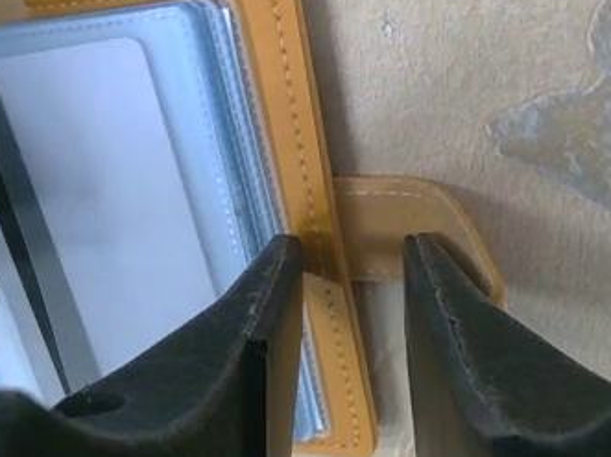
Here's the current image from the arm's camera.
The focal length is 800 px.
Prompt: Depth order question: does pixel x=399, y=69 come after pixel x=104, y=177 going away from the camera? Format: JSON
Response: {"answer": false}

Prompt: Any idea how far pixel x=200, y=83 is from pixel x=104, y=177 in centimeters? Format: JSON
Response: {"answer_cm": 3.0}

Prompt: Distance of pixel x=410, y=279 from the lens in centimeters? Format: JSON
Response: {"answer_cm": 13.0}

Prompt: What's the z-distance of pixel x=26, y=133 from the camera in centimeters? Format: JSON
Response: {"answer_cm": 16.0}

Prompt: What's the range from the camera to pixel x=165, y=216 in centimeters? Format: JSON
Response: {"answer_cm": 15.8}

Prompt: What's the distance to pixel x=467, y=209 from the camera position in centimeters? Format: JSON
Response: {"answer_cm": 14.5}

